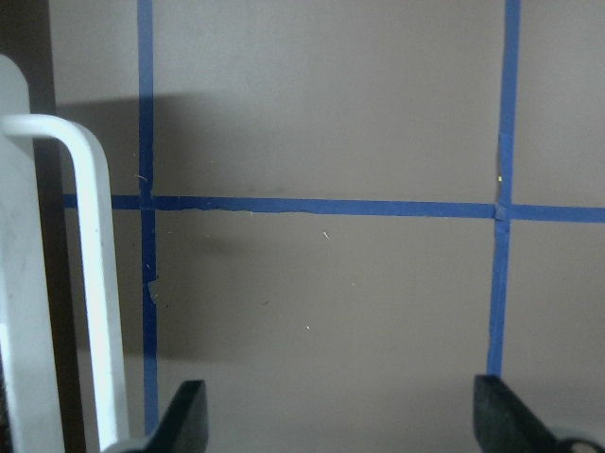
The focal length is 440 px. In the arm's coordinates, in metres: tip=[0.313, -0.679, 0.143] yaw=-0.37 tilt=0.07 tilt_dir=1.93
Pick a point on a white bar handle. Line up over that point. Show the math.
White bar handle: pixel (85, 148)
Going straight down, the gripper lands at: (332, 304)
Offset right in the picture ≈ -0.092 m
Offset up in the picture ≈ 0.090 m
Picture right, in the arm's axes = (cos(yaw), sin(yaw)) = (cos(-0.37), sin(-0.37)) = (0.932, -0.362)
Picture up, in the arm's axes = (-sin(yaw), cos(yaw)) = (0.362, 0.932)
Move = offset right × picture right + offset up × picture up = -0.092 × (0.932, -0.362) + 0.090 × (0.362, 0.932) = (-0.053, 0.117) m
Goal = tip + move = (0.313, -0.679) + (-0.053, 0.117) = (0.260, -0.562) m
Distance to move = √((-0.053)² + 0.117²) = 0.128 m
Lined up to begin with (within 0.02 m)? 0.128 ≥ 0.02, so no
